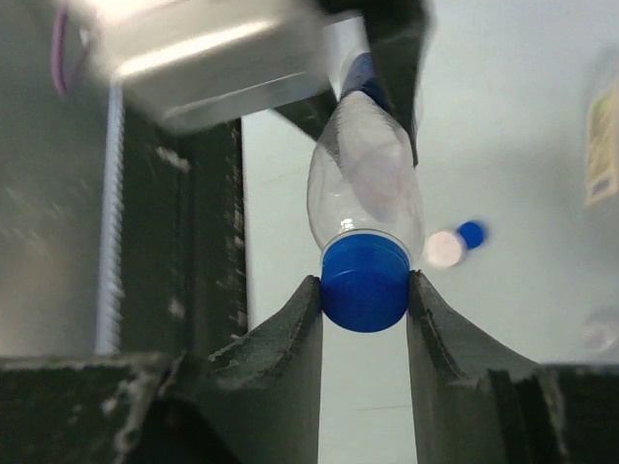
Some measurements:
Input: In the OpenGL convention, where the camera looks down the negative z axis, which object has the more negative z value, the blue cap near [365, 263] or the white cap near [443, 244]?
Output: the white cap
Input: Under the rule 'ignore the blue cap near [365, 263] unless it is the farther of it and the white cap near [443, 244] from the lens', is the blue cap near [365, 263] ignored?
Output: yes
